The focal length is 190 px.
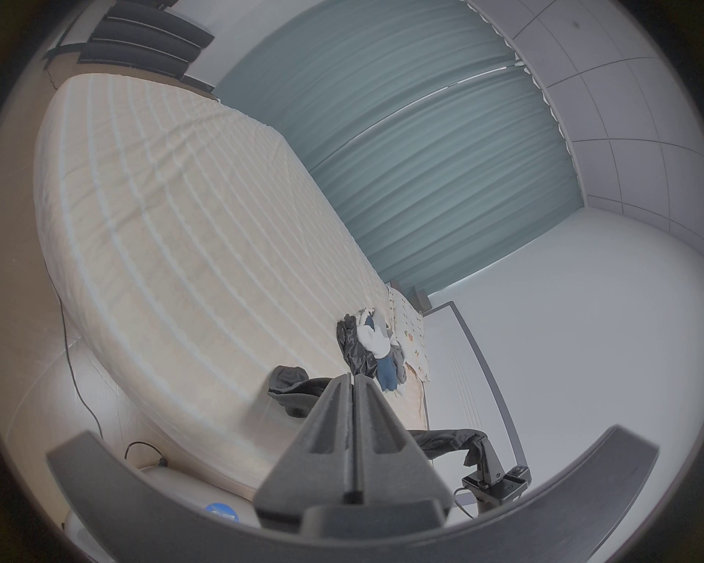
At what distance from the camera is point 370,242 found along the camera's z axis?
1.83m

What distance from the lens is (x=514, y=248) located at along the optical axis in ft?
5.26

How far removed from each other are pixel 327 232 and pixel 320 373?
764mm

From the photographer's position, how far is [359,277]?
1.13 metres

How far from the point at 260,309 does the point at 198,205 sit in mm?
304

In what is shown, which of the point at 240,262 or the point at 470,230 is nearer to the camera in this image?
the point at 240,262

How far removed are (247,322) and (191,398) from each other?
19.0 centimetres

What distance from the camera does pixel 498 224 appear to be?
5.060 ft

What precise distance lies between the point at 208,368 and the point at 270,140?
126.8 centimetres

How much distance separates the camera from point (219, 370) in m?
0.27

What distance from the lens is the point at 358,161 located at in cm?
151.6

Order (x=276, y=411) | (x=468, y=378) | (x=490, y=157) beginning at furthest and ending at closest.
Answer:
(x=490, y=157) > (x=468, y=378) > (x=276, y=411)

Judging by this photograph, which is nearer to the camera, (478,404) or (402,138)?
(478,404)

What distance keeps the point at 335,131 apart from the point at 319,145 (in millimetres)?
192

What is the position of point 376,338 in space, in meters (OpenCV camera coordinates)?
(0.096, 0.219, 0.703)

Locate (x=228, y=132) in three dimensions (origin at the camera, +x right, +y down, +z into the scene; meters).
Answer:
(-0.523, -0.634, 0.590)

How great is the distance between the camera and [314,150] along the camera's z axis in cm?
150.9

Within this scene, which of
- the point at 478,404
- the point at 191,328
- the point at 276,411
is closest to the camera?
the point at 191,328

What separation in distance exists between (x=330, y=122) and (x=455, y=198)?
1327 mm

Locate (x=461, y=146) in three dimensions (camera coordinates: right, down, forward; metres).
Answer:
(0.967, -1.189, 1.305)

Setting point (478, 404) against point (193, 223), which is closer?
point (193, 223)

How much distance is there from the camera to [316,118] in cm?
137.4

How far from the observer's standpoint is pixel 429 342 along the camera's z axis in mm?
1393
